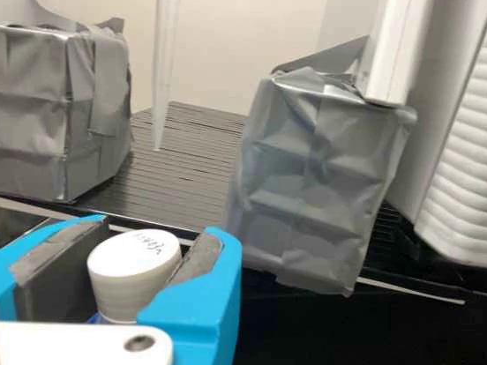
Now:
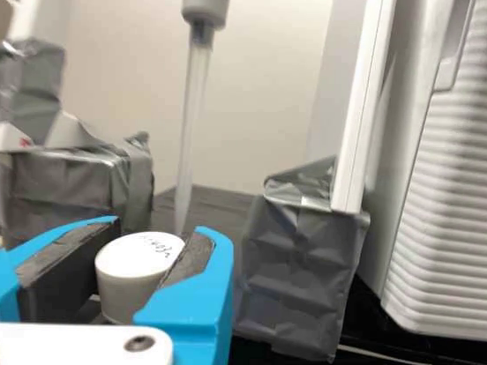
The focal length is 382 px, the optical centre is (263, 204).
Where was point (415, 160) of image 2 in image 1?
[485, 31]
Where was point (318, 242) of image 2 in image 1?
[342, 147]
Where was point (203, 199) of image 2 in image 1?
[195, 119]
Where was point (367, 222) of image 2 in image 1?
[412, 120]
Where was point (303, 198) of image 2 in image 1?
[327, 87]
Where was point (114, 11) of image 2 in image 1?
out of view
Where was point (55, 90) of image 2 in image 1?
out of view
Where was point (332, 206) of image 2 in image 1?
[367, 96]
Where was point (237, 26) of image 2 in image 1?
out of view
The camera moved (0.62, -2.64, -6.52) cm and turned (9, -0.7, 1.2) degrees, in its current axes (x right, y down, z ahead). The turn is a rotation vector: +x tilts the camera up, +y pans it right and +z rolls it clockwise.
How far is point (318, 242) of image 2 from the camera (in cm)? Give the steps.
Same point in image 1: (342, 147)
Lens distortion: small
Corrected for the turn = (342, 147) rotated by (-9, 0.7, -1.2) degrees = (345, 206)
Parallax in y = 206 - 242 = -36 px
Pixels from centre = 206 - 204 = 2 px
Depth = (focal length × move down - pixels from centre × move ahead) / parallax = (382 × (-2.64) - 2 × (-6.52)) / (-36) = (-1008.48 - (-13.04)) / (-36) = -995.44 / (-36) = 27.7 cm
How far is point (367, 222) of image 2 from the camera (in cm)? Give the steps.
Same point in image 1: (412, 120)
Lens distortion: small
Corrected for the turn = (412, 120) rotated by (-9, 0.7, -1.2) degrees = (413, 178)
Parallax in x = 413 - 367 = 46 px
Pixels from centre = 413 - 263 = 150 px
Depth = (focal length × move right - pixels from centre × move ahead) / parallax = (382 × 0.62 - 150 × (-6.52)) / 46 = (236.84 - (-978)) / 46 = 1214.84 / 46 = 26.4 cm
